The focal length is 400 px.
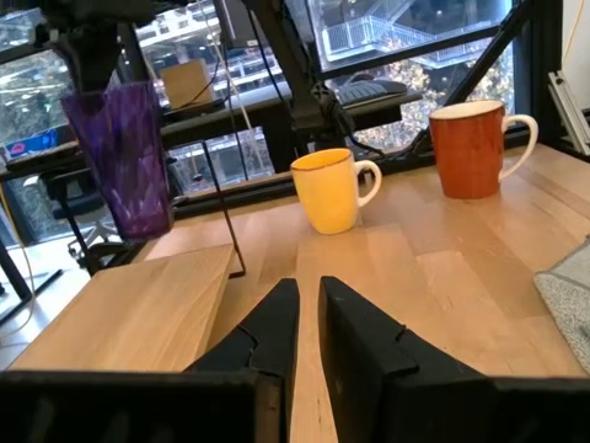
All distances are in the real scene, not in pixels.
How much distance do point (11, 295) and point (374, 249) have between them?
9.105 feet

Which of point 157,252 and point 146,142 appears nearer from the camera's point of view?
point 146,142

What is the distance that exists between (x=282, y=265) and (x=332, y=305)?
41.8cm

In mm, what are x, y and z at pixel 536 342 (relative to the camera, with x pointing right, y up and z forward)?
(177, -89, 298)

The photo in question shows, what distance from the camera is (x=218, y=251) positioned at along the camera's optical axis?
486 mm

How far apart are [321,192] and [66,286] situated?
241.9 cm

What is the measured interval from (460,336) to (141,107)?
1.202ft

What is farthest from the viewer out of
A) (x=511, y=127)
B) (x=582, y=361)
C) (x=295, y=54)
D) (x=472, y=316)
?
(x=511, y=127)

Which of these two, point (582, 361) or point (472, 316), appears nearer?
point (582, 361)

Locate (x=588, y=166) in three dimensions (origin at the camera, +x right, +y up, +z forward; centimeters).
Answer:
(39.8, 7.4, 55.9)

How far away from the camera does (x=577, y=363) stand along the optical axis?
274 mm

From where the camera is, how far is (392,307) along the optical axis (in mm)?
377

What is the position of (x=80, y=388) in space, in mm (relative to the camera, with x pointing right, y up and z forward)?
(-19, -14, 33)

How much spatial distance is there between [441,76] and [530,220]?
2.352 metres

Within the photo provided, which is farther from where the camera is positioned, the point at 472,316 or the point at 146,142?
the point at 146,142

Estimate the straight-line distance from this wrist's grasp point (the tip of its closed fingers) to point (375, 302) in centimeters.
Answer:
29.5

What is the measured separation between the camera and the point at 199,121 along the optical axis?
1109 mm

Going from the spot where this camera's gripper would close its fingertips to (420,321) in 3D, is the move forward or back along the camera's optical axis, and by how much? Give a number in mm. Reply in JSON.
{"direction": "forward", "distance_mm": 238}

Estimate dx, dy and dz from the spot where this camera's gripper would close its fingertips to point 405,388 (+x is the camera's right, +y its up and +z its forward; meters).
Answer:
(0.011, -0.002, -0.055)

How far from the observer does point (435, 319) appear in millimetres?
347

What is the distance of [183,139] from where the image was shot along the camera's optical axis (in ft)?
3.650

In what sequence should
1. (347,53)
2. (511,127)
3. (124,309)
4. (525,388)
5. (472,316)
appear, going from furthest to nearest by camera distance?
(347,53) → (511,127) → (124,309) → (472,316) → (525,388)

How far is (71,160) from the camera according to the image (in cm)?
187.4

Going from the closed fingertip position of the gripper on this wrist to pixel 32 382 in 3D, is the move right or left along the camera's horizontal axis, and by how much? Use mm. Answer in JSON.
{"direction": "left", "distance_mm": 27}

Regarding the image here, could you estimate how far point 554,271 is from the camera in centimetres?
35.8

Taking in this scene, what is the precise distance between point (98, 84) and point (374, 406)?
434mm

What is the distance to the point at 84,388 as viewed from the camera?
0.033 meters
